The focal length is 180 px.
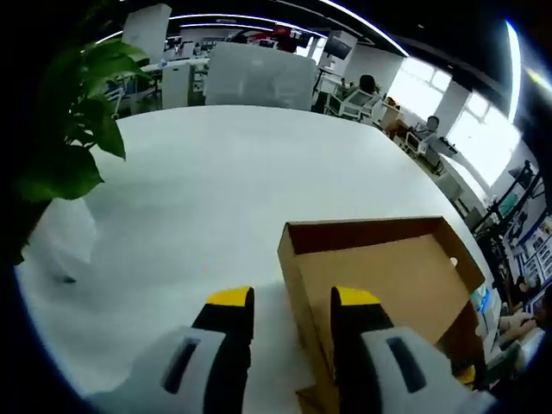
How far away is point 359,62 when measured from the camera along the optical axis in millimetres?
3481

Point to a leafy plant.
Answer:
(69, 129)

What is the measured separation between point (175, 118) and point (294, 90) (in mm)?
493

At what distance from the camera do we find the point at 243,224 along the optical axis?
26.3cm

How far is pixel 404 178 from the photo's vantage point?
556mm

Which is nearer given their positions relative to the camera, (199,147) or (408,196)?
(199,147)

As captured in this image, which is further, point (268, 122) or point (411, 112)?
point (411, 112)

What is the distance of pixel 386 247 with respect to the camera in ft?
0.647

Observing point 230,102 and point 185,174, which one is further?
point 230,102

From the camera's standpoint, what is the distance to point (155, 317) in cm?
14.0

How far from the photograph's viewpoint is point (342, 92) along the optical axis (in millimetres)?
2143

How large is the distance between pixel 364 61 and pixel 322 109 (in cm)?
287.7

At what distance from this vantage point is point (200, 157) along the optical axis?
336 mm

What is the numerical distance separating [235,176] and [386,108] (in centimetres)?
421.8

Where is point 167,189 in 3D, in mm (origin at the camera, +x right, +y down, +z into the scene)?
(-210, -33, 262)

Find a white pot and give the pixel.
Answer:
(60, 241)

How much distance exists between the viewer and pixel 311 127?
23.17 inches

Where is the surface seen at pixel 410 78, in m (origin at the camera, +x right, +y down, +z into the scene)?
(3.004, -3.223, 2.823)

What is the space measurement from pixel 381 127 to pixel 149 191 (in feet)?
14.106
